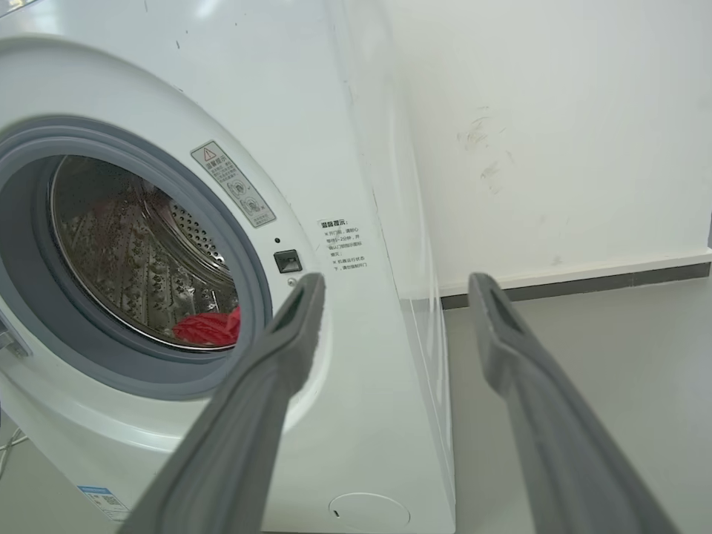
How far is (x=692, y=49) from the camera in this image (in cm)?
63.4

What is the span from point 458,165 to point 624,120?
363mm

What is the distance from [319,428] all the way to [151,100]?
1.222 ft

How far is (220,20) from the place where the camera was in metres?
0.255

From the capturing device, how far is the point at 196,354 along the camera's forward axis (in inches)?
21.99

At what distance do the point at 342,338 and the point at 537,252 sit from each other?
2.383 ft

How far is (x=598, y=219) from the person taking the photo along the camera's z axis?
830mm

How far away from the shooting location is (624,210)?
80.7 cm

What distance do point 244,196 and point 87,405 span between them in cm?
42.9

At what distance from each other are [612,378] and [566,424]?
2.634ft

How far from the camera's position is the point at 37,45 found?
297 millimetres

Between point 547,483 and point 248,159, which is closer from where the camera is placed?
point 547,483

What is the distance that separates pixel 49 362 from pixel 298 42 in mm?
528

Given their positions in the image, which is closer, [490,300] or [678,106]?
[490,300]

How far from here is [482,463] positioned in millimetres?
622

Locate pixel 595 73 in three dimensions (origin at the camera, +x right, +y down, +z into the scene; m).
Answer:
(0.490, -0.399, 0.693)

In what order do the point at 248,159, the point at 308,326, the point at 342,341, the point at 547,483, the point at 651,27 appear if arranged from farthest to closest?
the point at 651,27 > the point at 342,341 > the point at 248,159 > the point at 308,326 > the point at 547,483

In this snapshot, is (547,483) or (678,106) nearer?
(547,483)

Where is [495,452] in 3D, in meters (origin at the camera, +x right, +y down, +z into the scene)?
(0.248, 0.329, 0.631)

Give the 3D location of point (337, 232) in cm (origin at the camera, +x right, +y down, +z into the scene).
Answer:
(-1.5, -3.0, 31.3)

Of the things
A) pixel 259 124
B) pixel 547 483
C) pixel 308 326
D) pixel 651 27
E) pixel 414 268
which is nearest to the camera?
pixel 547 483

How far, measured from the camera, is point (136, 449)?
534 millimetres

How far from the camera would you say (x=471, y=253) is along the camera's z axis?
0.947 meters
